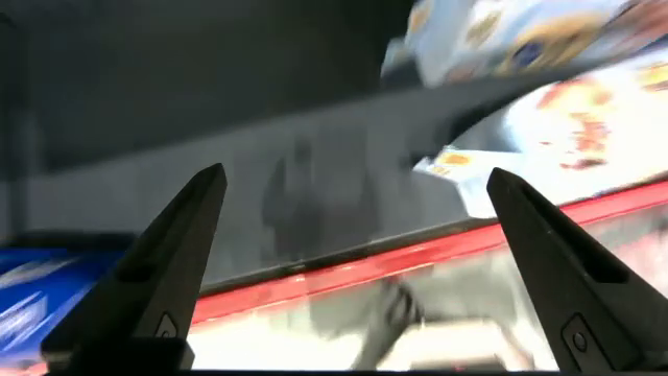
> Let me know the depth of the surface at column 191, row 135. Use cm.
About 32.4cm from the camera.
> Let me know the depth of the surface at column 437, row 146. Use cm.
About 31.8cm from the camera.
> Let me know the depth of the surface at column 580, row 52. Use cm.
About 30.1cm from the camera.
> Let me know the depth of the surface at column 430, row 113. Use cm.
About 32.8cm from the camera.
